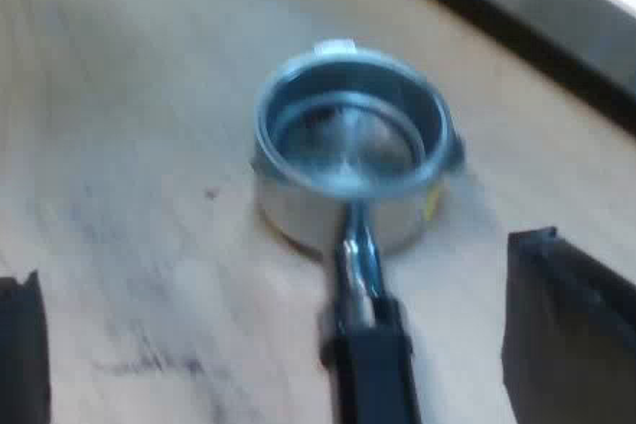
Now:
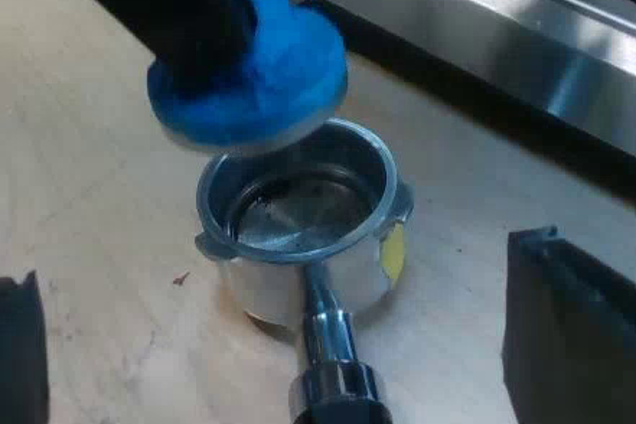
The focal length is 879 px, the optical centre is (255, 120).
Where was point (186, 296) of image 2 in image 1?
[219, 211]
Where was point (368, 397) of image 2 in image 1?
[394, 329]
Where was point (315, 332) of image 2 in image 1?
[347, 262]
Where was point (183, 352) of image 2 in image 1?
[214, 265]
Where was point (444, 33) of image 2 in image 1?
out of view
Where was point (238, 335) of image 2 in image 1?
[267, 254]
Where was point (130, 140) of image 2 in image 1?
[168, 49]
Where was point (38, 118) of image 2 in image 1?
[76, 17]
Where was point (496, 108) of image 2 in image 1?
[534, 53]
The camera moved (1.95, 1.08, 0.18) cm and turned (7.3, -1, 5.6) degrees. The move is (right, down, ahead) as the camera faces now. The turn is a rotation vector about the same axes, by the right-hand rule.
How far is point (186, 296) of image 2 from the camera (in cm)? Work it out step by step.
Same point in image 1: (219, 211)
Lens distortion: small
Corrected for the turn = (219, 211) rotated by (-7.3, 1, -5.6) degrees = (249, 329)
Shift in x = 249 - 186 = 63 px
Pixels from centre = 249 - 255 = -6 px
Depth = (focal length * move right - pixels from centre * move ahead) / shift = (879 * 1.95 - (-6) * 0.18) / 63 = (1714.05 - (-1.08)) / 63 = 1715.13 / 63 = 27.2 cm
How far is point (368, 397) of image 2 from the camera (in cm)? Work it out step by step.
Same point in image 1: (394, 329)
Lens distortion: small
Corrected for the turn = (394, 329) rotated by (-7.3, 1, -5.6) degrees = (442, 436)
Shift in x = 442 - 368 = 74 px
Pixels from centre = 442 - 255 = 187 px
Depth = (focal length * move right - pixels from centre * move ahead) / shift = (879 * 1.95 - 187 * 0.18) / 74 = (1714.05 - 33.66) / 74 = 1680.39 / 74 = 22.7 cm
